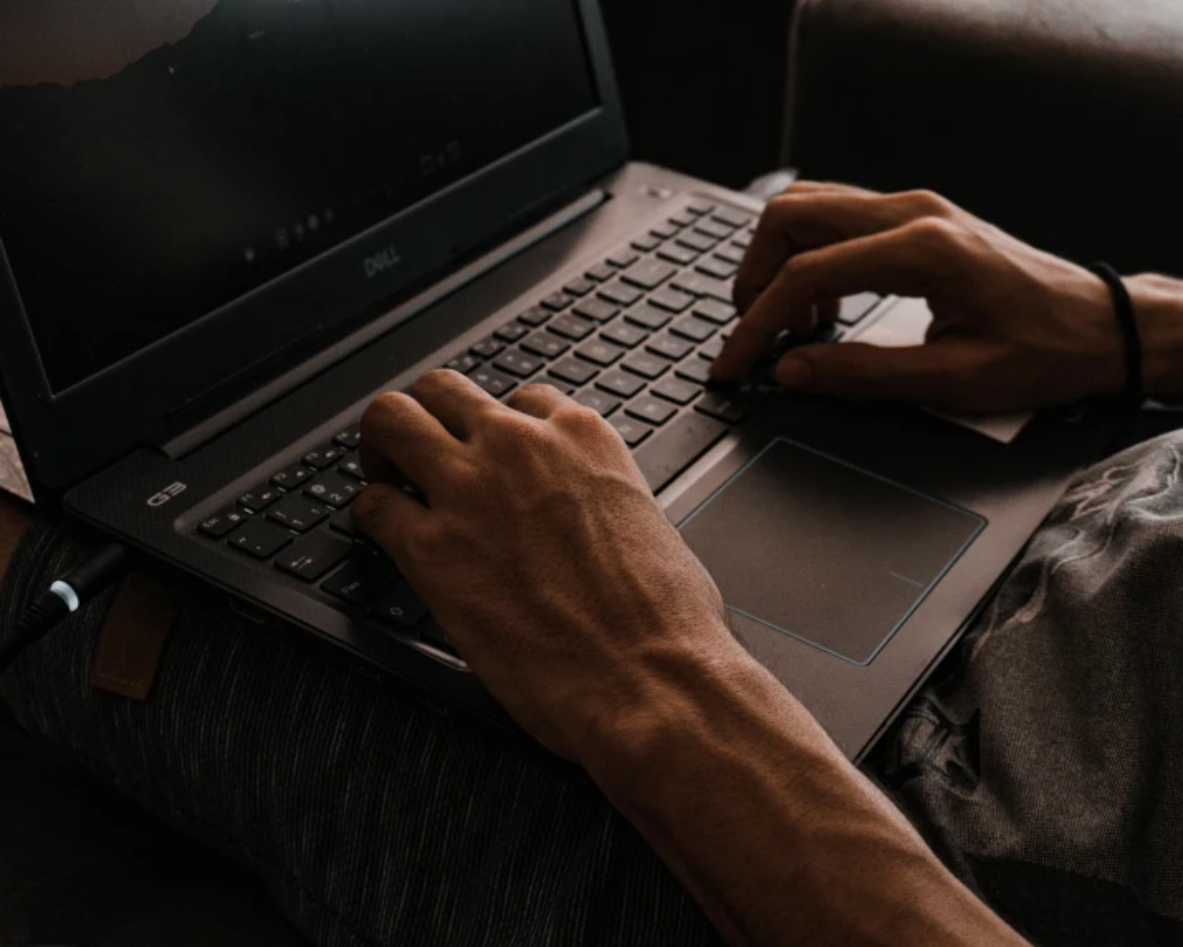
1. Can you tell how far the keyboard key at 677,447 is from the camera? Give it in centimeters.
about 74.3 cm
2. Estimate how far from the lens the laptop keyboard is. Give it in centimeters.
about 78.1 cm
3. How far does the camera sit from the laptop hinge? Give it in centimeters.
about 78.7 cm
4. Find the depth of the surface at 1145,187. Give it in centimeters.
about 89.8 cm
